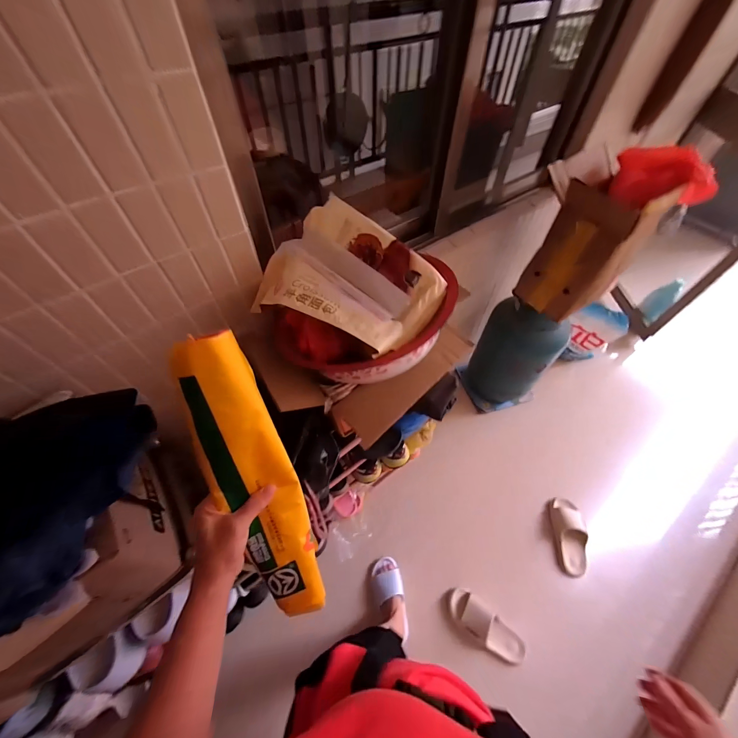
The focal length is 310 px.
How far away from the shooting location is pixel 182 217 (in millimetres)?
454

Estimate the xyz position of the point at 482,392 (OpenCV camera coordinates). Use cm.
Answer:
(53.6, 10.9, 147.7)

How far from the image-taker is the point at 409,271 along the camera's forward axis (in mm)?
562

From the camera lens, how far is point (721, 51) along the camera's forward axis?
1.169 metres

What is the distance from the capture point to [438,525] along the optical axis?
131.2 centimetres

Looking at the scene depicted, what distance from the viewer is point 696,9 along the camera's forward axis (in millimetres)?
860

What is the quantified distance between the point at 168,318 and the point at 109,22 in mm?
354

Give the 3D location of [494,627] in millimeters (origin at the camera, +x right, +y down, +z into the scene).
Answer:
(397, 819, 994)

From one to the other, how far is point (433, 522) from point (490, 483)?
299mm

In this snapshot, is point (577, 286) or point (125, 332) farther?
point (577, 286)

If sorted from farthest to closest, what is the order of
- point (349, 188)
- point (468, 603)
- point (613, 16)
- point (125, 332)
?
point (349, 188)
point (468, 603)
point (613, 16)
point (125, 332)

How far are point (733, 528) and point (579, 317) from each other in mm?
983

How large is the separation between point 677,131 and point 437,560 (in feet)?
6.761

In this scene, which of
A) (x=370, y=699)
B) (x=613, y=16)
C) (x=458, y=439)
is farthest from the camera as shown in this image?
(x=458, y=439)

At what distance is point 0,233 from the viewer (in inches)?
13.54

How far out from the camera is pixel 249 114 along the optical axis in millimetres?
1737

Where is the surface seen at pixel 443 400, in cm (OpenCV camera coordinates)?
(18.4, 7.9, 77.9)

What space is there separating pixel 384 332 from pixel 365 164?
2.245m

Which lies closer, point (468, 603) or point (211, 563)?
point (211, 563)

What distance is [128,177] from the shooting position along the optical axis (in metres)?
0.389

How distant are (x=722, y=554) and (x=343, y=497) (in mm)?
1478

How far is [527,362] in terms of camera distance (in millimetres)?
1271

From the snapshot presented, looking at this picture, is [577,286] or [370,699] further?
[577,286]
